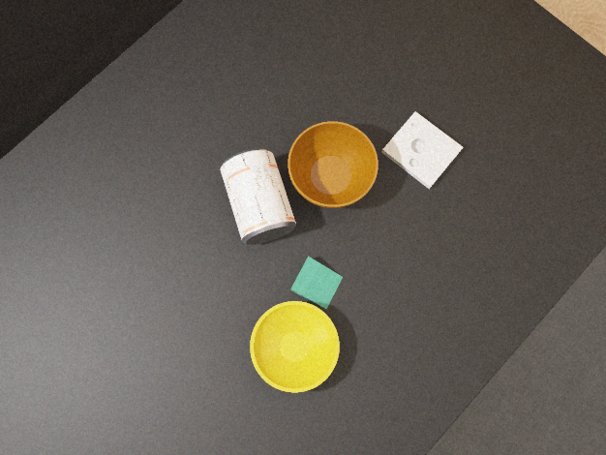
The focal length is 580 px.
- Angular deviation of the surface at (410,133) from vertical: 90°
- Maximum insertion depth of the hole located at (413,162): 6 mm
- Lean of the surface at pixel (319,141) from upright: 37°
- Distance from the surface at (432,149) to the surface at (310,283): 255 mm
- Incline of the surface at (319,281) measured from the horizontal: 22°
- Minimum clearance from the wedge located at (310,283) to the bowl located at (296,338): 17 mm
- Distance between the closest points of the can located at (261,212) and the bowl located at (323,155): 12 mm
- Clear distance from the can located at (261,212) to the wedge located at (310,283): 40 mm
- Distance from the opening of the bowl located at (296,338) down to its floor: 28 mm
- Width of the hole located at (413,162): 13 mm
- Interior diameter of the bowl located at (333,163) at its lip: 113 mm
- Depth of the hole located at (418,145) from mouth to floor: 10 mm
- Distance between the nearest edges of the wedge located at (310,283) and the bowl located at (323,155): 68 mm
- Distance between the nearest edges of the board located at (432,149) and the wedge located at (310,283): 174 mm
